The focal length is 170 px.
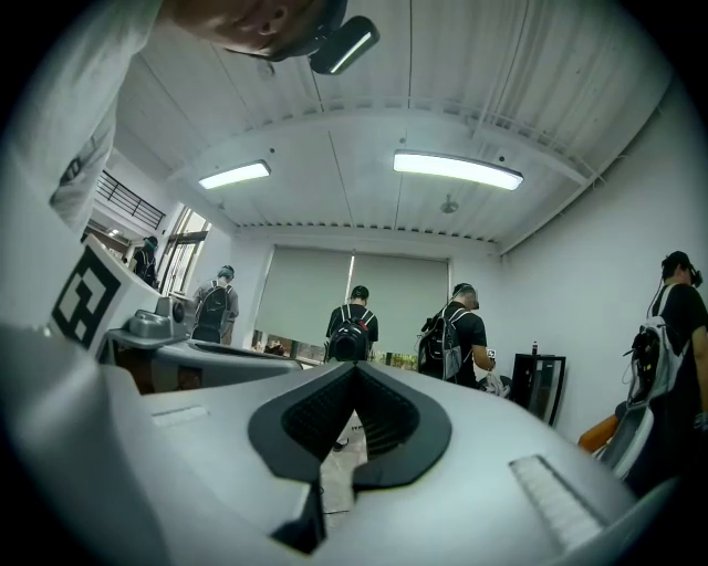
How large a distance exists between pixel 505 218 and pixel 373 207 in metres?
1.907

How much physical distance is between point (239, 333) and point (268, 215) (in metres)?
2.250

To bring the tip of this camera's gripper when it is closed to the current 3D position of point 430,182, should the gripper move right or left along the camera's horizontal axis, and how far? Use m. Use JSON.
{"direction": "right", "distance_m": 0.852}

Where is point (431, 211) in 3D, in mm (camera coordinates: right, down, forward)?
(1050, -973, 2107)

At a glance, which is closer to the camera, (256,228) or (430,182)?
(430,182)

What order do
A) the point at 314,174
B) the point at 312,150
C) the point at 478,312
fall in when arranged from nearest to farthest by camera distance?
the point at 312,150, the point at 314,174, the point at 478,312

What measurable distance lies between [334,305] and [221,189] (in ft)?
8.873

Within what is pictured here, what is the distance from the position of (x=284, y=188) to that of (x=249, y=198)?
78.6 cm

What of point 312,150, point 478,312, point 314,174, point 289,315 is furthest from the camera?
point 289,315

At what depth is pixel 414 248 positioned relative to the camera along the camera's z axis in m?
2.759

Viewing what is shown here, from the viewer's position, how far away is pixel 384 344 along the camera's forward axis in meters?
2.507

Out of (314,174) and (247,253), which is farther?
(247,253)

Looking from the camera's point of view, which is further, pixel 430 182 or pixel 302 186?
pixel 302 186

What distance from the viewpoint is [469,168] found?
3.365 ft

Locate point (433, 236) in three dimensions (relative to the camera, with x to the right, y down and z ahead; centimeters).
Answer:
(127.7, -76.1, 258.7)

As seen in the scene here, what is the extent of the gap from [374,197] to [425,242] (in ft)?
3.725

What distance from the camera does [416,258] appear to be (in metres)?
2.788

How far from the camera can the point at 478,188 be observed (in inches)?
59.81

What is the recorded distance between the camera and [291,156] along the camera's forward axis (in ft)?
4.996

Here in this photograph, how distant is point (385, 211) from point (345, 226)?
80.4cm

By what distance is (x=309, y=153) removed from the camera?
4.851 ft

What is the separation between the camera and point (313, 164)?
1.625 meters

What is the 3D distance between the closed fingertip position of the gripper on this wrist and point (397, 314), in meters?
2.616

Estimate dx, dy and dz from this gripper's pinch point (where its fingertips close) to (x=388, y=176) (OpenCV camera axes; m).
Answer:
(0.372, -1.240, 1.574)

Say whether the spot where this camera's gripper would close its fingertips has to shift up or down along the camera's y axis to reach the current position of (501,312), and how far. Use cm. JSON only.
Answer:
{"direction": "down", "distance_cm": 44.7}

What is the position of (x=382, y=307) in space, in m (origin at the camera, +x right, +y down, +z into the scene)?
(0.417, 0.424, 2.652)

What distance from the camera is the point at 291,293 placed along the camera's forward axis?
2.914 meters
